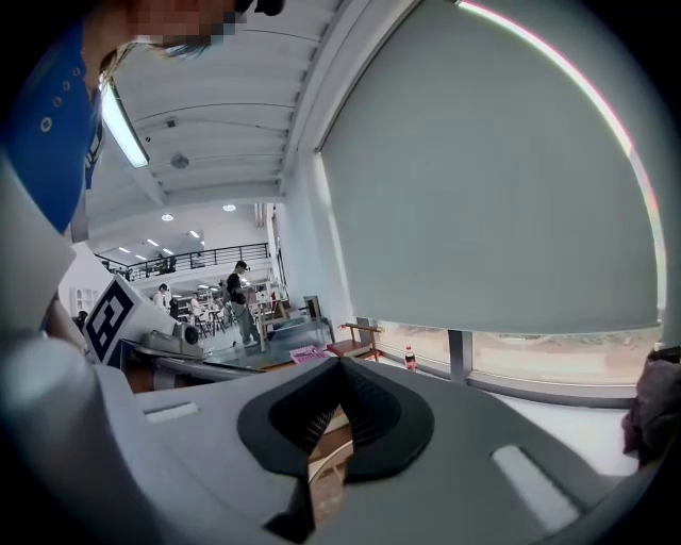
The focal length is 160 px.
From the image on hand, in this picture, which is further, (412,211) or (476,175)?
(412,211)

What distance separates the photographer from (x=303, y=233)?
1719 millimetres

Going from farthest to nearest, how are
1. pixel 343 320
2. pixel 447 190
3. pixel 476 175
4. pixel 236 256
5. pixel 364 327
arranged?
1. pixel 236 256
2. pixel 343 320
3. pixel 364 327
4. pixel 447 190
5. pixel 476 175

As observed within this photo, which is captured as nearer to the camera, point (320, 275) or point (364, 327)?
point (364, 327)

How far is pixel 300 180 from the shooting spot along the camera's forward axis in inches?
62.97

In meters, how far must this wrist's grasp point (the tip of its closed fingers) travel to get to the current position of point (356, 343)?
0.91

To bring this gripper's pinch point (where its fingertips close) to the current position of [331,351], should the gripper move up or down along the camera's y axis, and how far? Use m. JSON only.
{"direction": "down", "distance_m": 0.387}

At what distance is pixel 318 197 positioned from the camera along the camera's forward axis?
150.2 centimetres

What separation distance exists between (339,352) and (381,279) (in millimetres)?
529

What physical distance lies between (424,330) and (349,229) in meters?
0.95

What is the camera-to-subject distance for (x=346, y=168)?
1168 millimetres

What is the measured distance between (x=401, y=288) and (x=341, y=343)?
1.655 feet

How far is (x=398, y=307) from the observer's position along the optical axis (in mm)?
943

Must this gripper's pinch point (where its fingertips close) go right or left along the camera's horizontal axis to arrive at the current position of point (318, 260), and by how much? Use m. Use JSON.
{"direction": "left", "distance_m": 0.196}

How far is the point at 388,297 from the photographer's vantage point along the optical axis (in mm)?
1007

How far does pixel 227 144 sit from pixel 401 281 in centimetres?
231.7

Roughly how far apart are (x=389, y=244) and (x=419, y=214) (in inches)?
10.17

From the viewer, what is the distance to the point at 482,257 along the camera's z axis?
1.618ft

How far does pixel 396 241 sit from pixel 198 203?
2.80 m

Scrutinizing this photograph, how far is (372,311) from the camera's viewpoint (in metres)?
1.19

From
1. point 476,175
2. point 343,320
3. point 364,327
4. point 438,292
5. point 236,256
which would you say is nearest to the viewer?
point 476,175

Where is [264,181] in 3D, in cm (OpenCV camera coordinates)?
(-121.9, -152.5, 222.2)

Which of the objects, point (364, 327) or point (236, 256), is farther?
point (236, 256)

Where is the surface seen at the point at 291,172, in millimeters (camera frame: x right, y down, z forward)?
(-690, -1444, 1966)

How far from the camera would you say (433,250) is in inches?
27.03

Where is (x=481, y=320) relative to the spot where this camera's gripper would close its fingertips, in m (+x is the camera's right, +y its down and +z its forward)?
(0.573, 0.125, 0.410)

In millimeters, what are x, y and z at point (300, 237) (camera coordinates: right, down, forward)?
(-474, -460, 1848)
